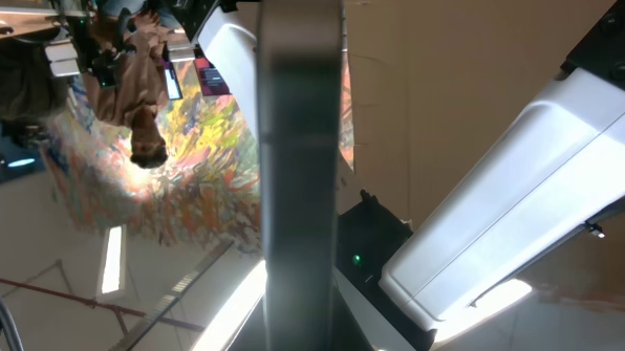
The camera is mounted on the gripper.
The distance between the camera and the spot at <190, 290> comes out to 2.75 m.
As for the spot at <87, 231> and the spot at <411, 300>, the farther away is the spot at <87, 231>.
The distance from the camera to the spot at <105, 66> is 1.27 m.
The camera is separated from the spot at <365, 289> by 0.24 m.
The scene depth at the spot at <594, 310> is 2.36 m.
